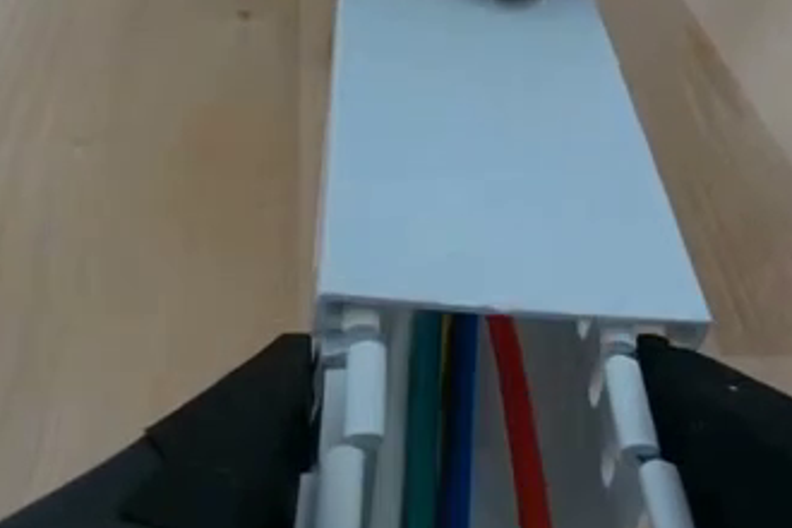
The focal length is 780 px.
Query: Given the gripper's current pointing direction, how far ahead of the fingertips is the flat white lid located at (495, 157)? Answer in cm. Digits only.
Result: 1.9
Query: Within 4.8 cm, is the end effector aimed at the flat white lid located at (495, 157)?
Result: yes
